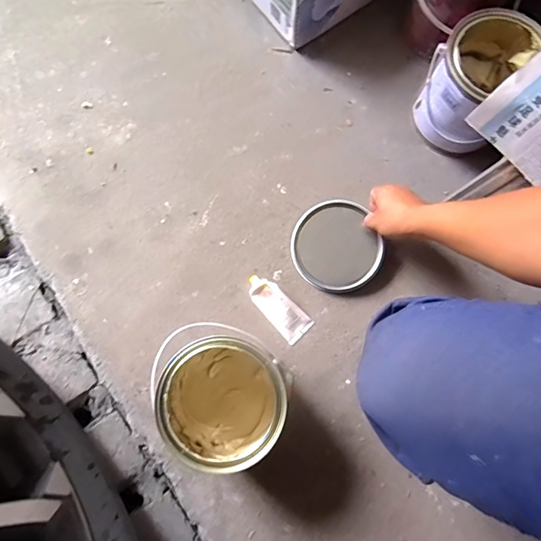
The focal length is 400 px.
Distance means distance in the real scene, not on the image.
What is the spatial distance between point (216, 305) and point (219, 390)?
0.442ft

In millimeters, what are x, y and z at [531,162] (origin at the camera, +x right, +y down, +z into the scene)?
(311, -128, 474)

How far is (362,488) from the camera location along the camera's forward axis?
1.980ft

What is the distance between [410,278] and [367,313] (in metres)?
0.089

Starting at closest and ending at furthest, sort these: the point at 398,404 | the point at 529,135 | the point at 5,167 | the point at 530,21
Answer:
the point at 398,404 < the point at 529,135 < the point at 530,21 < the point at 5,167

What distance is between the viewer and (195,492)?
60.3 cm

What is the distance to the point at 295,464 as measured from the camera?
61.2cm

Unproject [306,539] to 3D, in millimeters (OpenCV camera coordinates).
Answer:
(53, 397, 588)

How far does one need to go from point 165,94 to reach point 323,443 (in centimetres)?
66.2

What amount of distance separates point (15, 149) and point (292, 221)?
51.1cm

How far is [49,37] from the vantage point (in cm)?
76.5

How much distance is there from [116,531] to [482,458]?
0.469m

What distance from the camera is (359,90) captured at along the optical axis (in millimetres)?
736

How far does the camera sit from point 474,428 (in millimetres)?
309

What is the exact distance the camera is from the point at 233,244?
668 millimetres

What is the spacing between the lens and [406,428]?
342 mm

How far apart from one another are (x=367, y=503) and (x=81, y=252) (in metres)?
0.602

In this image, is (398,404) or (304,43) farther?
(304,43)

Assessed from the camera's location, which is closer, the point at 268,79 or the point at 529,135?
the point at 529,135

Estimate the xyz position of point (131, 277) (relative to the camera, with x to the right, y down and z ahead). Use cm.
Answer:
(-23.1, 1.2, 66.3)

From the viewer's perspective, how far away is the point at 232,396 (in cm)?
61.1

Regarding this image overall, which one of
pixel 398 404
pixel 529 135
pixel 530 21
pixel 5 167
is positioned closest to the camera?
pixel 398 404
